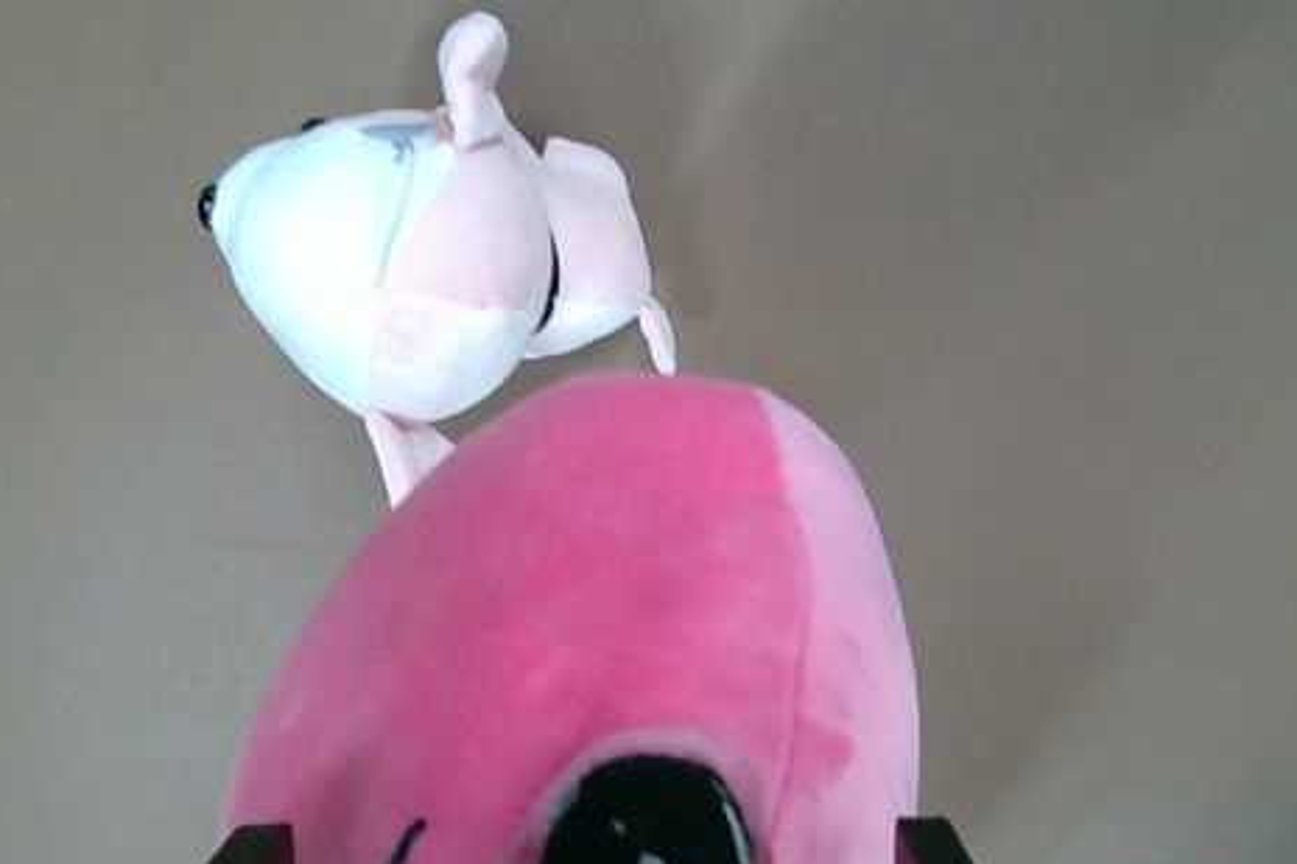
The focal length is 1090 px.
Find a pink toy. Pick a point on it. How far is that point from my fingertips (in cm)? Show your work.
Where the fingertips would meet: pixel (595, 842), depth ≈ 16.4 cm
Pink toy: pixel (582, 745), depth ≈ 14.2 cm
Ahead = object depth - fingertip depth = 14.2 - 16.4 = -2.2 cm
Right of the fingertips ≈ 0.0 cm
Down from the fingertips ≈ -2.1 cm
Distance = sqrt(ahead^2 + right^2 + down^2) = sqrt((-2.2)^2 + 0.0^2 + (-2.1)^2) = 3.0 cm
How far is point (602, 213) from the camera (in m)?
0.439
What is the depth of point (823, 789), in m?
0.151
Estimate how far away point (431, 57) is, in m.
0.466
